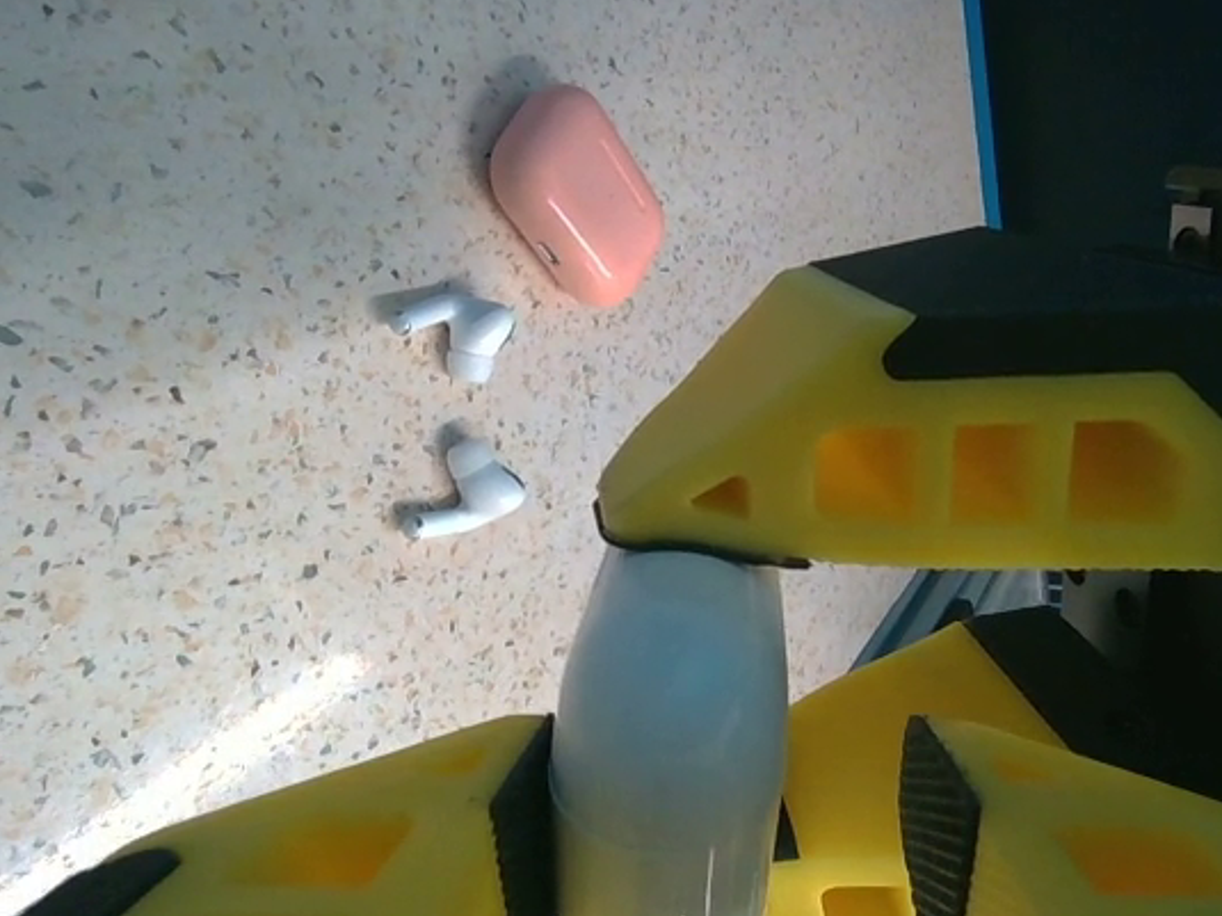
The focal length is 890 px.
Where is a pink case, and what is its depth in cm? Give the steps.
Pixel: (569, 181)
Opposite edges: (520, 107), (634, 289)
Size in pixels = √((634 − 520)² + (289 − 107)²) = 215 px
True size ≈ 5.9 cm
Distance from the camera = focal length × true size ÷ size in pixels = 890 × 5.9 ÷ 215 = 24.4 cm
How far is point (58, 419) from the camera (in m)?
0.157
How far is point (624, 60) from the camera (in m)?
0.289
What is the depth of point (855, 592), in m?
0.444
